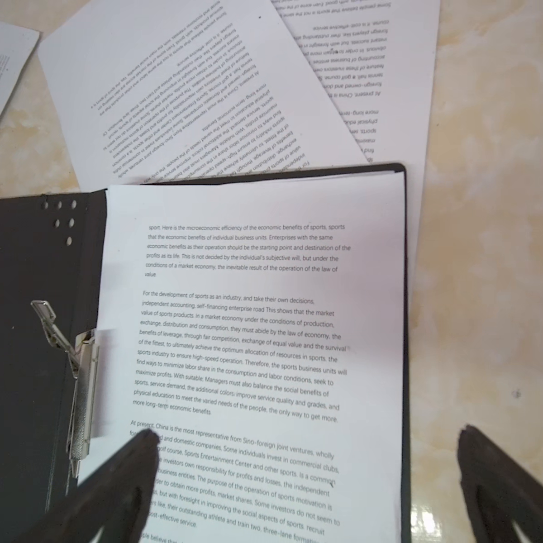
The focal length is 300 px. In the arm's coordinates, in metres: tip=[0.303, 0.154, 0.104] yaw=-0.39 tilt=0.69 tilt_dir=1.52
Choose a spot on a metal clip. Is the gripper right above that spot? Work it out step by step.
Metal clip: pixel (83, 353)
Going straight down, the gripper lands at: (342, 391)
Gap right in the image ≈ -0.169 m
Gap up in the image ≈ 0.020 m
Image right, in the arm's axes = (cos(yaw), sin(yaw)) = (cos(-0.39), sin(-0.39)) = (0.925, -0.380)
Image up, in the arm's axes = (-sin(yaw), cos(yaw)) = (0.380, 0.925)
Move = gap right × image right + gap up × image up = -0.169 × (0.925, -0.380) + 0.020 × (0.380, 0.925) = (-0.149, 0.083) m
Target = tip + move = (0.303, 0.154) + (-0.149, 0.083) = (0.154, 0.237) m
Distance to move = √((-0.149)² + 0.083²) = 0.171 m
Lined up (within 0.02 m)? 0.171 ≥ 0.02, so no
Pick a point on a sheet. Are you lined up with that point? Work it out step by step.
Sheet: pixel (186, 89)
Going straight down, the gripper lands at: (342, 391)
Gap right in the image ≈ -0.121 m
Gap up in the image ≈ 0.214 m
Image right, in the arm's axes = (cos(yaw), sin(yaw)) = (cos(-0.39), sin(-0.39)) = (0.925, -0.380)
Image up, in the arm's axes = (-sin(yaw), cos(yaw)) = (0.380, 0.925)
Move = gap right × image right + gap up × image up = -0.121 × (0.925, -0.380) + 0.214 × (0.380, 0.925) = (-0.031, 0.244) m
Target = tip + move = (0.303, 0.154) + (-0.031, 0.244) = (0.272, 0.398) m
Distance to move = √((-0.031)² + 0.244²) = 0.246 m
Lined up (within 0.02 m)? 0.246 ≥ 0.02, so no
